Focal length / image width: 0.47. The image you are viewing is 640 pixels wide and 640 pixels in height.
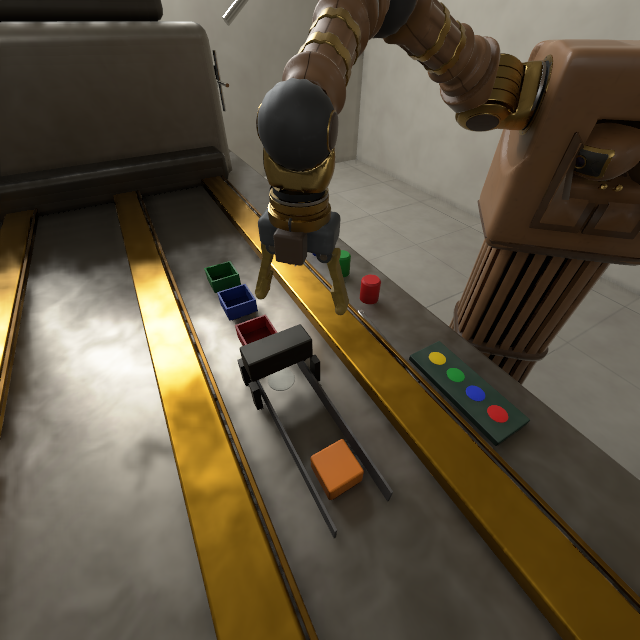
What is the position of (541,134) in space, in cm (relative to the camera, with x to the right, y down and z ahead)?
(39.4, -33.0, 56.3)

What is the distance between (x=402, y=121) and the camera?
319.7cm

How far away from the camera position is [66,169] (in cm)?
97.1

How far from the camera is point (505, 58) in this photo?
56.5cm

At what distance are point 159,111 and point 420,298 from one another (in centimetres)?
161.1

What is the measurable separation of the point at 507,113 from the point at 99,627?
0.94 meters

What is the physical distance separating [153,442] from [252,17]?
360.0 centimetres

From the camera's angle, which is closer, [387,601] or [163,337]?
[387,601]

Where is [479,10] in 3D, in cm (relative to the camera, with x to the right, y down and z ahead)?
(114.0, -221.3, 226.1)

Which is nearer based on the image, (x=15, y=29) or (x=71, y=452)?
(x=71, y=452)

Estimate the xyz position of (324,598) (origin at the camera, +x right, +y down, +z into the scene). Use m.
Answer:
(0.005, 0.284, 0.323)

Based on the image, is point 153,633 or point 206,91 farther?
point 206,91

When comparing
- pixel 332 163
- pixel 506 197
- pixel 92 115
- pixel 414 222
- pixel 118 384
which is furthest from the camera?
pixel 414 222

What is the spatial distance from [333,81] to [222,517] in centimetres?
45.8

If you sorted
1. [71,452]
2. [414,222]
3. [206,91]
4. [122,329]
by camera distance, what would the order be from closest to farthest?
1. [71,452]
2. [122,329]
3. [206,91]
4. [414,222]

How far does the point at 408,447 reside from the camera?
1.435 ft

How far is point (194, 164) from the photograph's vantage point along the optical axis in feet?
3.52

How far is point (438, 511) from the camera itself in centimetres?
38.0

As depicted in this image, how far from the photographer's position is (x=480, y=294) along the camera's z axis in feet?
2.97

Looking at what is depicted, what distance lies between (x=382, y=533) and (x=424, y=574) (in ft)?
0.18

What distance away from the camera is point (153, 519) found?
375mm

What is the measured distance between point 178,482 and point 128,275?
52.6 cm

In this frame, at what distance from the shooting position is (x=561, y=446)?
43.8cm
